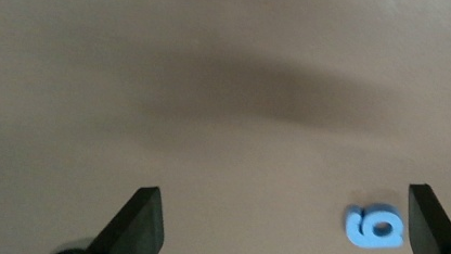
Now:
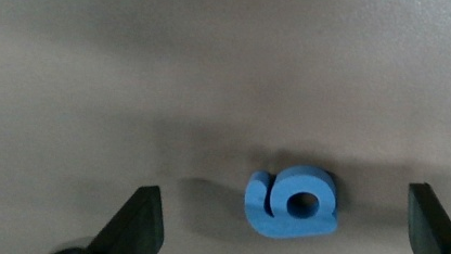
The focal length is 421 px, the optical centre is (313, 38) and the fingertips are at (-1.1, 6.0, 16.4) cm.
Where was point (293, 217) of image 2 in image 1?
[375, 235]
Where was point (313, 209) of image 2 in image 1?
[389, 232]
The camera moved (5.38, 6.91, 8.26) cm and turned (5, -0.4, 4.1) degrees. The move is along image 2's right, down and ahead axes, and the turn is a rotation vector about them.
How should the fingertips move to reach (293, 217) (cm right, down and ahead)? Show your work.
Same point in image 1: (375, 235)
Lens distortion: small
With the camera's turn undone = (375, 235) rotated by (-5, 0.4, -4.1) degrees = (397, 277)
Disparity in x = 397 - 293 = 104 px
Pixels from centre = 397 - 313 = 84 px
Depth = (focal length × move right - pixels from centre × move ahead) / disparity = (421 × 5.38 - 84 × 8.26) / 104 = (2264.98 - 693.84) / 104 = 1571.14 / 104 = 15.1 cm
Right of the camera = (x - centre x) × depth / focal length = (293 - 313) × 15.1 / 421 = -0.7 cm
Down from the camera = (y - centre y) × depth / focal length = (217 - 38) × 15.1 / 421 = 6.4 cm
From the fingertips = (right, down, depth) - fingertips = (-0.7, 6.4, 15.1) - (-1.1, 6.0, 16.4) = (0.4, 0.4, -1.3) cm
Between the fingers? yes
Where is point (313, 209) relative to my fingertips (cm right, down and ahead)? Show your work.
Same point in image 1: (389, 232)
Lens distortion: small
With the camera's turn undone = (389, 232) rotated by (-5, 0.4, -4.1) degrees = (411, 272)
Disparity in x = 411 - 313 = 98 px
Pixels from centre = 411 - 313 = 98 px
Depth = (focal length × move right - pixels from centre × move ahead) / disparity = (421 × 5.38 - 98 × 8.26) / 98 = (2264.98 - 809.48) / 98 = 1455.5 / 98 = 14.9 cm
Right of the camera = (x - centre x) × depth / focal length = (313 - 313) × 14.9 / 421 = 0.0 cm
Down from the camera = (y - centre y) × depth / focal length = (209 - 38) × 14.9 / 421 = 6.1 cm
From the fingertips = (right, down, depth) - fingertips = (0.0, 6.1, 14.9) - (-1.1, 6.0, 16.4) = (1.1, 0.1, -1.5) cm
Between the fingers? yes
